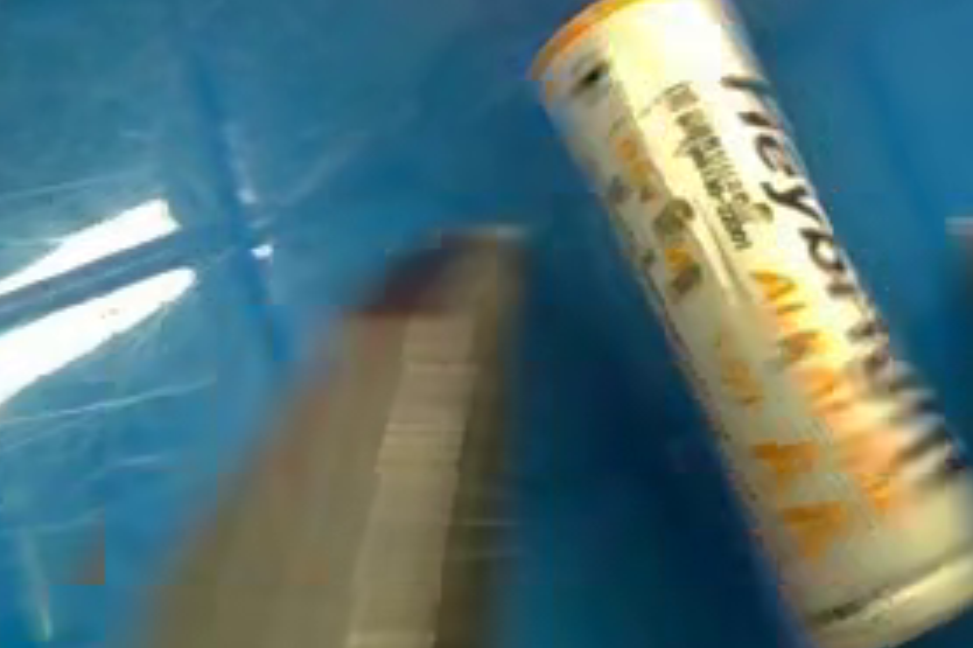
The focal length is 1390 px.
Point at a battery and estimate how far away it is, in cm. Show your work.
Location: (859, 492)
Edges: (679, 357), (852, 271)
Apparent size = sqrt((852 - 679)^2 + (357 - 271)^2) = 193 px
Real size ≈ 1.4 cm
Depth = focal length * real size / apparent size = 1390 * 1.4 / 193 = 10.1 cm
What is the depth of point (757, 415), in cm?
9.8
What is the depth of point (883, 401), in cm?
9.7
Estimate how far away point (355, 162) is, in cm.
11.9
